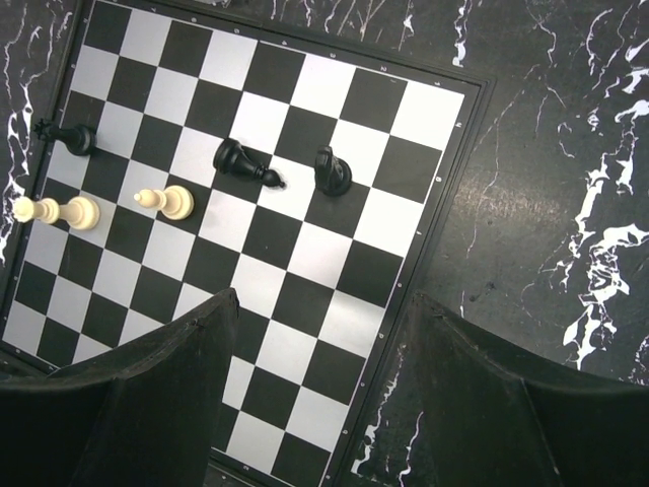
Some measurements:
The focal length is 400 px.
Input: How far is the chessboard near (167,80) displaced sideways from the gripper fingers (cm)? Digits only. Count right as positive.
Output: -11.4
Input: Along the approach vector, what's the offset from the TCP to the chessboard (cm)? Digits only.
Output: 19.8
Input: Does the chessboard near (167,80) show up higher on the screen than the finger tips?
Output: yes
